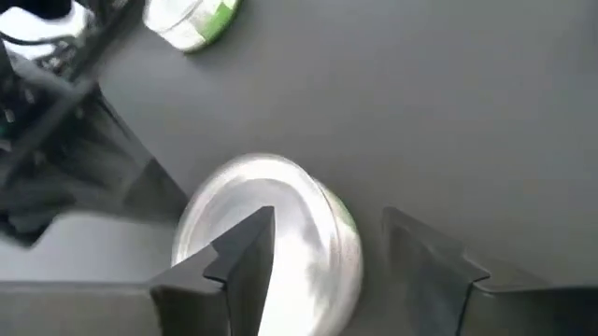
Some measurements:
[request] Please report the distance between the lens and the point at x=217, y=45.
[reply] 10.1 inches
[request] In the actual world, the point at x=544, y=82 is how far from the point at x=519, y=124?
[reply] 0.8 inches
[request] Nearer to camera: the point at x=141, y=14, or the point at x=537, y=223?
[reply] The point at x=537, y=223
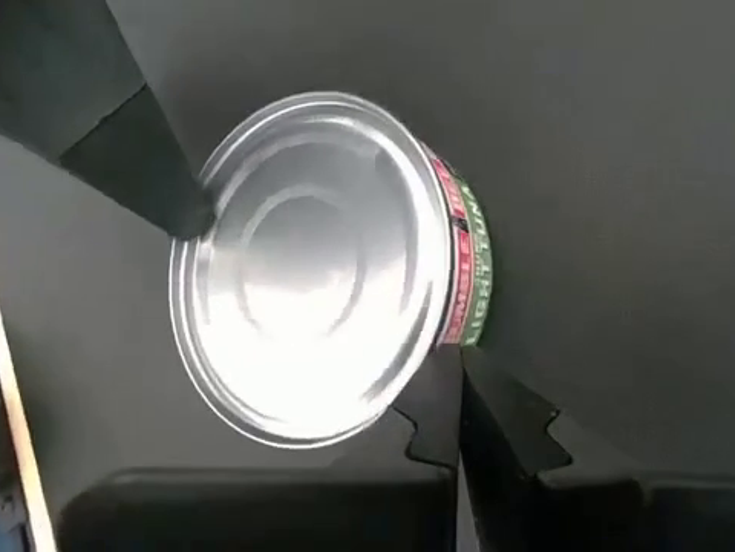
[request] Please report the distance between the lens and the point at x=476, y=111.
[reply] 5.3 inches
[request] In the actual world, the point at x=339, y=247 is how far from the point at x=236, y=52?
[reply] 4.4 inches
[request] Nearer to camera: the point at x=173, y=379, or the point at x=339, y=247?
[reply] The point at x=339, y=247
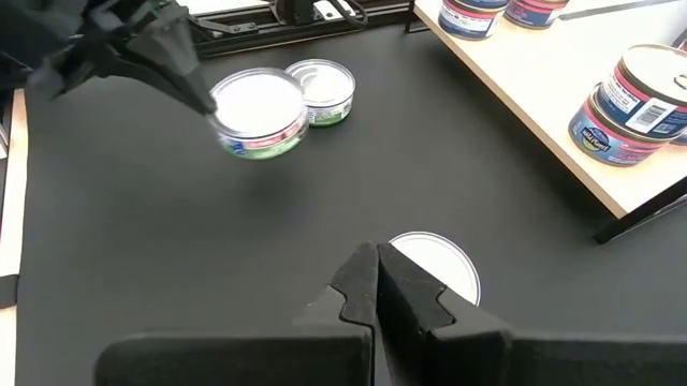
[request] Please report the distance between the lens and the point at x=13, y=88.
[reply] 15.4 inches
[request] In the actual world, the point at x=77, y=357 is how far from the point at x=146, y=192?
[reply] 5.8 inches
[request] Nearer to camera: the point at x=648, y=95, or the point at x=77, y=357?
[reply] The point at x=77, y=357
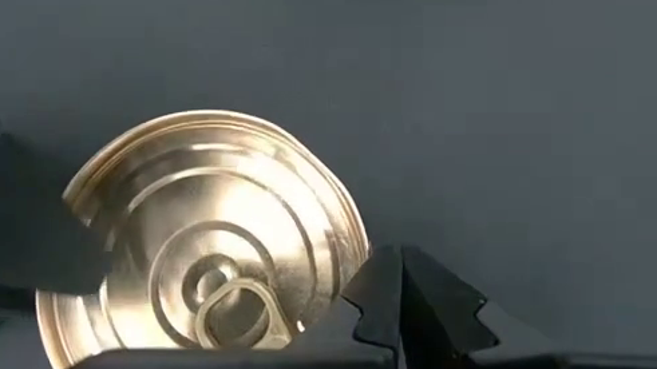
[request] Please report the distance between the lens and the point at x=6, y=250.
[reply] 3.7 inches
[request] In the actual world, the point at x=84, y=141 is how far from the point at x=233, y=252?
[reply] 3.4 inches
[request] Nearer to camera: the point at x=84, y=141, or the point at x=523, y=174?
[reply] The point at x=523, y=174
